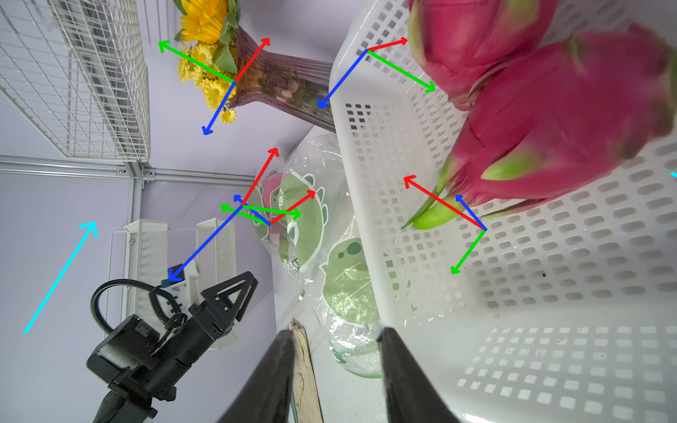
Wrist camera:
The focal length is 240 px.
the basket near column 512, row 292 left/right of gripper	right
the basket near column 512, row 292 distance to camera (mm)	223
